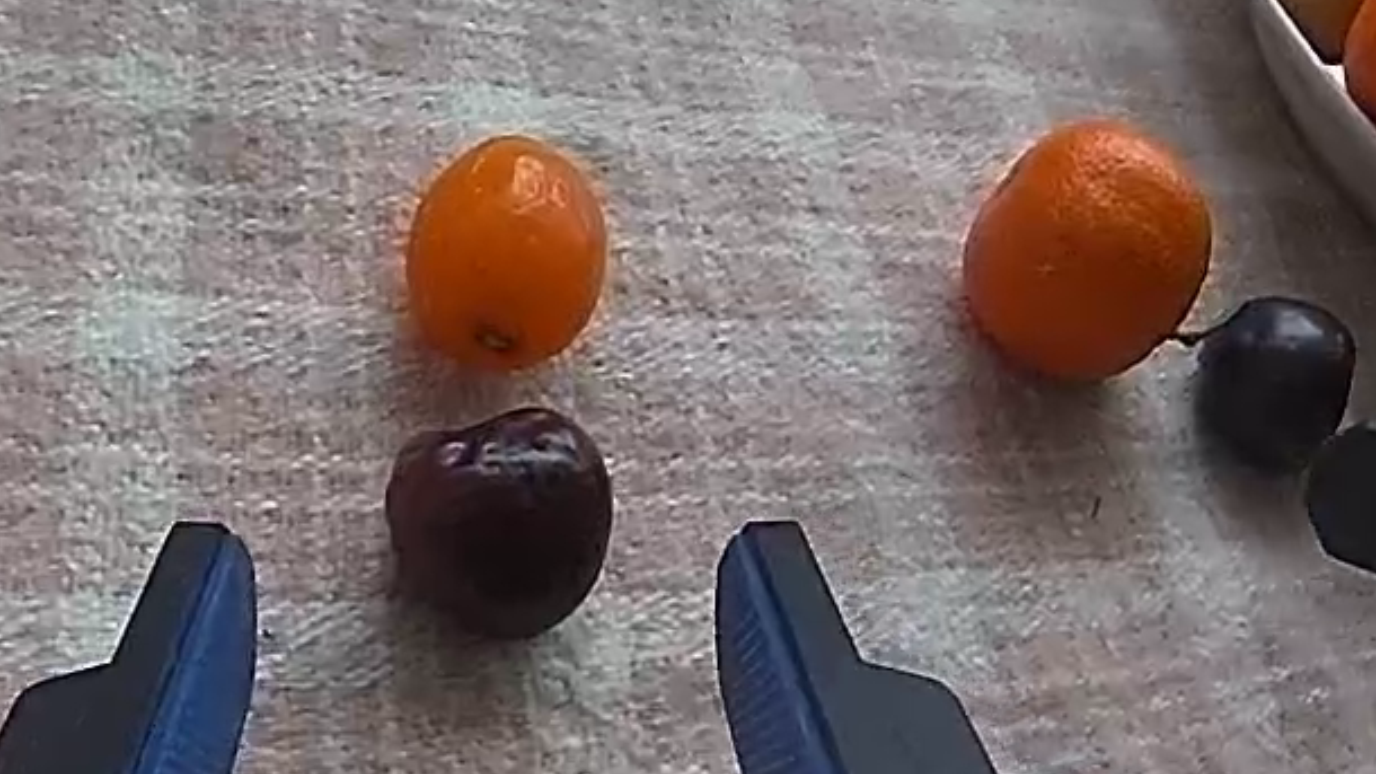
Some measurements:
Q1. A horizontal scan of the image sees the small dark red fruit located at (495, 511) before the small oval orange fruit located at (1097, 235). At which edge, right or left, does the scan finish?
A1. right

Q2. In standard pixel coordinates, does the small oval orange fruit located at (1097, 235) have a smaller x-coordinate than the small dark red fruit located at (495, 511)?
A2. no

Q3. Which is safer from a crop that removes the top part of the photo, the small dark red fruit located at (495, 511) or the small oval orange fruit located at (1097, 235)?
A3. the small dark red fruit

